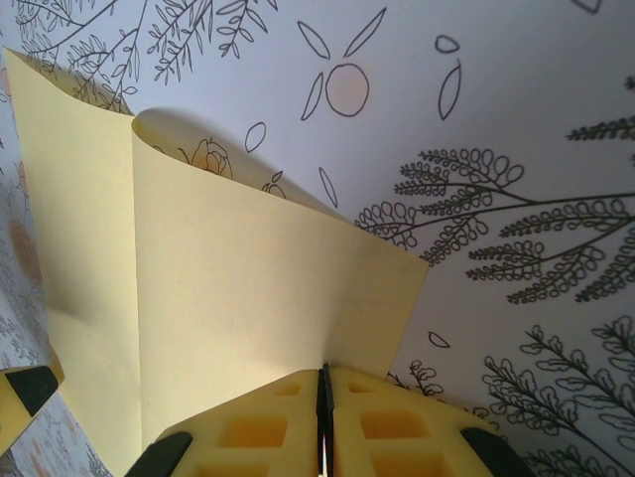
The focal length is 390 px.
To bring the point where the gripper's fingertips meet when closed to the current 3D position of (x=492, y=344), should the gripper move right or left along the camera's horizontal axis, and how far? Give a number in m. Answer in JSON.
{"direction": "right", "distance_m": 0.028}

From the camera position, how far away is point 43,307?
227mm

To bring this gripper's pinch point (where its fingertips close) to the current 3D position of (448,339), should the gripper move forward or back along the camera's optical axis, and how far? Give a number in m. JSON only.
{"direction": "back", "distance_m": 0.022}

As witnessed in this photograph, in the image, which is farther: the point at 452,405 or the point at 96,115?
the point at 96,115

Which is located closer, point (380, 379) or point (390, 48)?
point (390, 48)

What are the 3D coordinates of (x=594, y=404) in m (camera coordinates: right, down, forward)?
(0.042, 0.026, 0.059)

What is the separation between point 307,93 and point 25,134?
0.158 metres

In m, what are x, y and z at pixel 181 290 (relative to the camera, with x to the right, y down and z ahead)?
(-0.043, 0.016, 0.119)

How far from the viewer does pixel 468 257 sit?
65 millimetres

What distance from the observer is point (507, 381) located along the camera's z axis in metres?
0.066

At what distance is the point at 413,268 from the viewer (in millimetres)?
71

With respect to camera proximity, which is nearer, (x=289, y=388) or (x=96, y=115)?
(x=289, y=388)

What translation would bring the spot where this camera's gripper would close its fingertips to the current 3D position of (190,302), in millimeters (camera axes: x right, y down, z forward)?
(-41, -16, 24)

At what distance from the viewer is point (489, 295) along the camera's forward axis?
0.064 metres

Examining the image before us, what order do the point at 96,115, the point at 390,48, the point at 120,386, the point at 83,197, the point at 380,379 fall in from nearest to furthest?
the point at 390,48
the point at 380,379
the point at 96,115
the point at 83,197
the point at 120,386

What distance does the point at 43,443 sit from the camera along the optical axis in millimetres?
353

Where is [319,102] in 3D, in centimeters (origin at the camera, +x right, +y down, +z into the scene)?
(0.0, -2.6, 7.4)

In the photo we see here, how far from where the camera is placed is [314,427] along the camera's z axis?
0.064 m

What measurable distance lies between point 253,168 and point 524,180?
0.056m

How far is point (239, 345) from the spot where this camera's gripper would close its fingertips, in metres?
0.029

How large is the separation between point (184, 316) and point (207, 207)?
42 millimetres

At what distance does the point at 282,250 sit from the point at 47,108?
0.123m

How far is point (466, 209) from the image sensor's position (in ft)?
0.205

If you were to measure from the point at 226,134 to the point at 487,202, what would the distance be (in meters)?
0.061

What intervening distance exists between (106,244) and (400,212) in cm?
12.4

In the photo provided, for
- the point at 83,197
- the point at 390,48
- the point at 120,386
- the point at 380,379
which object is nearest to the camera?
the point at 390,48

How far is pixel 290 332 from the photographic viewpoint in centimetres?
9.5
